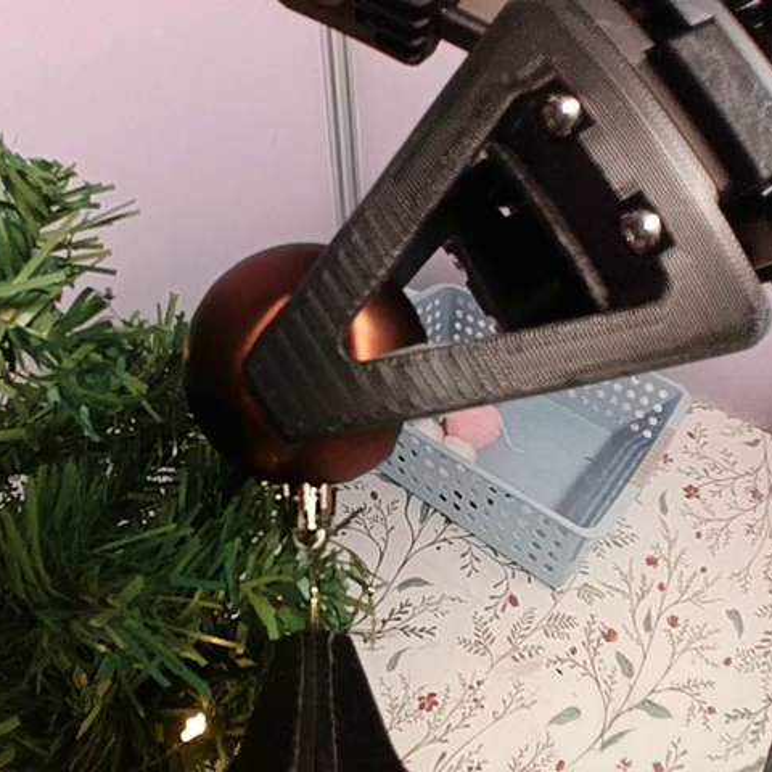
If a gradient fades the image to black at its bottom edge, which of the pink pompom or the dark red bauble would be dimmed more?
The pink pompom.
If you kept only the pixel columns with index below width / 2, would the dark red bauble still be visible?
Yes.
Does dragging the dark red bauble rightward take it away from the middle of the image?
No.
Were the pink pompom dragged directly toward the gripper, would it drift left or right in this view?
Left.
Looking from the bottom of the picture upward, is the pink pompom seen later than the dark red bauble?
No.
